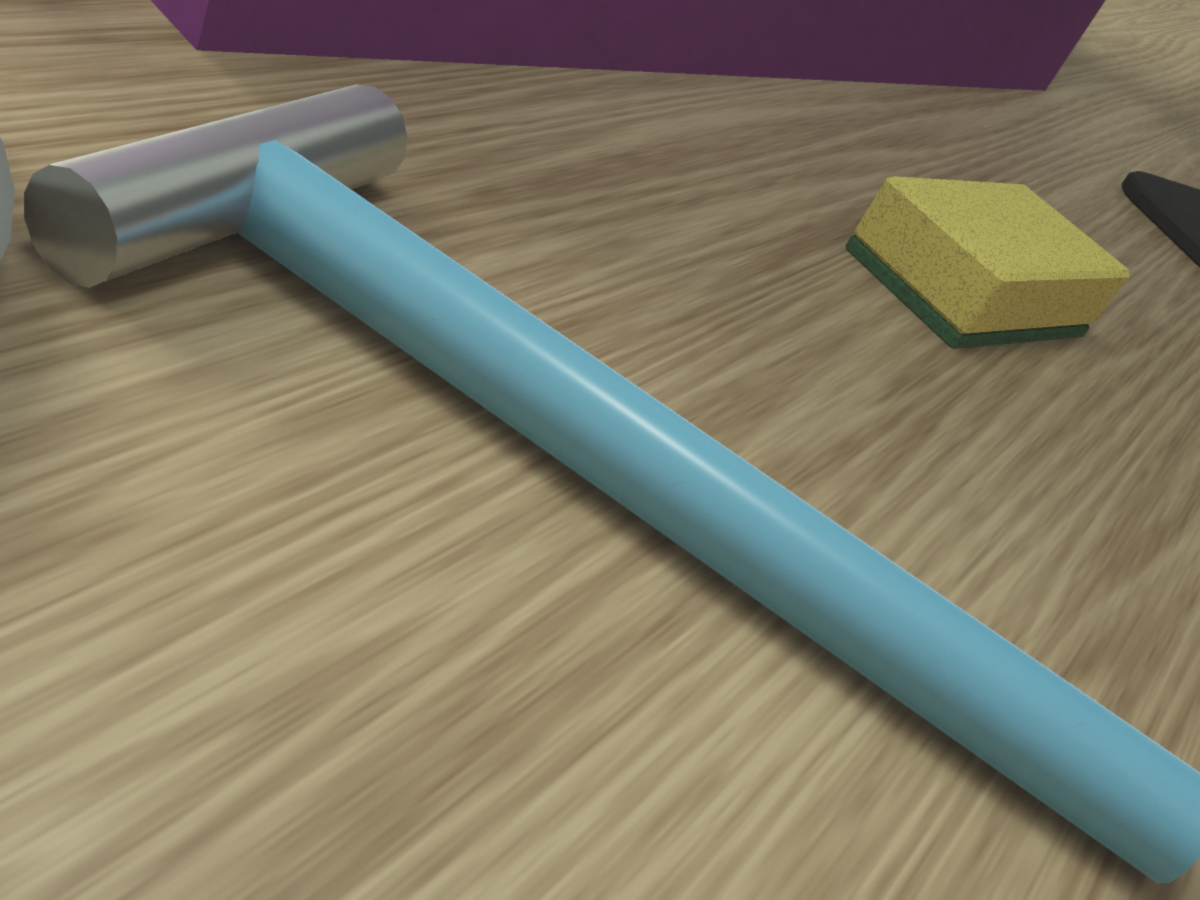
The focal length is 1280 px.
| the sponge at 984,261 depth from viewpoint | 43.9 centimeters |
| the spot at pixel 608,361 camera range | 35.2 centimeters |
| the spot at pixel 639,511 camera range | 29.4 centimeters |
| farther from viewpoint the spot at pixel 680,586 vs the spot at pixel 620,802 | The spot at pixel 680,586 |
